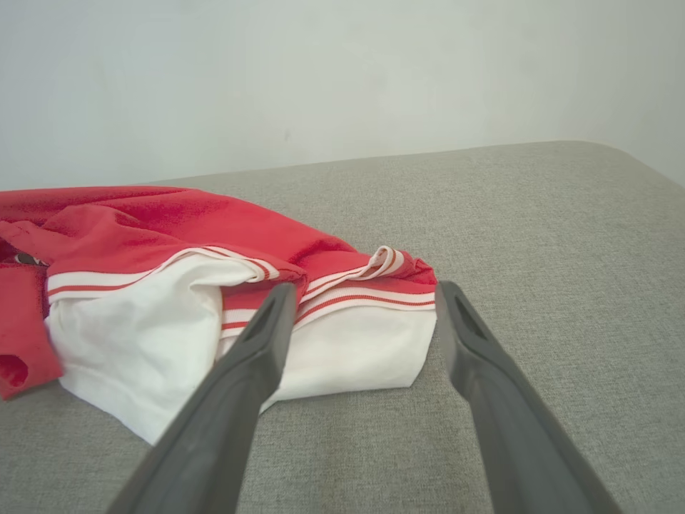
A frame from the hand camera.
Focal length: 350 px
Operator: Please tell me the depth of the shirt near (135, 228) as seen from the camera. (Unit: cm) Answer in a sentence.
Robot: The z-distance from the camera to the shirt near (135, 228) is 25.3cm.
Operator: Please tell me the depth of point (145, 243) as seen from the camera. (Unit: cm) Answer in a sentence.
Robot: The z-distance from the camera to point (145, 243) is 24.6cm.
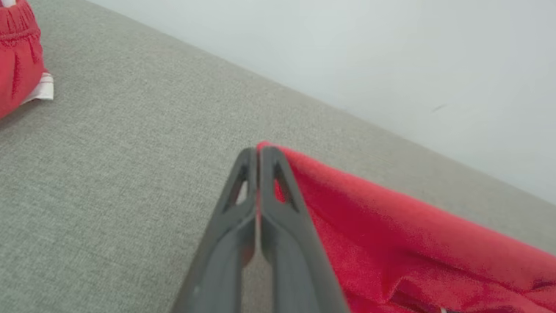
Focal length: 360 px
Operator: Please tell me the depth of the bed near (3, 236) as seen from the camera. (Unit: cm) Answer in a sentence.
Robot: The z-distance from the camera to the bed near (3, 236) is 15.5cm.
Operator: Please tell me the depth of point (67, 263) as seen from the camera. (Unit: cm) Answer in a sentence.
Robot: The z-distance from the camera to point (67, 263) is 15.8cm.
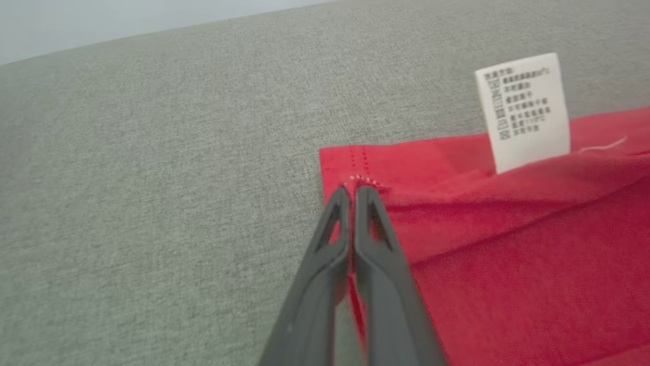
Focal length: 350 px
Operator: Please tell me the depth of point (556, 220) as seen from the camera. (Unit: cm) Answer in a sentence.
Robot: The z-distance from the camera to point (556, 220) is 13.4cm.
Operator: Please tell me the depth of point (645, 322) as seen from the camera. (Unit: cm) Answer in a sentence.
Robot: The z-distance from the camera to point (645, 322) is 10.8cm.
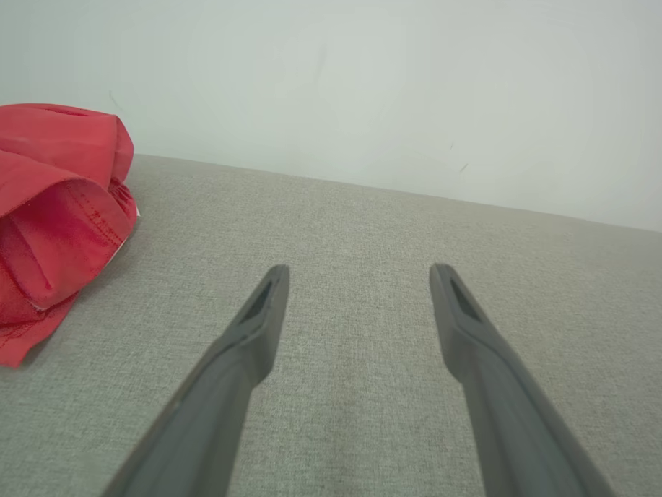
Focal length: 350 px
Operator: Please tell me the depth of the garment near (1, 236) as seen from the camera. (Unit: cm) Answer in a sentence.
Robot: The z-distance from the camera to the garment near (1, 236) is 20.2cm.
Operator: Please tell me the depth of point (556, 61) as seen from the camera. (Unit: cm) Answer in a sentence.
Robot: The z-distance from the camera to point (556, 61) is 53.3cm.
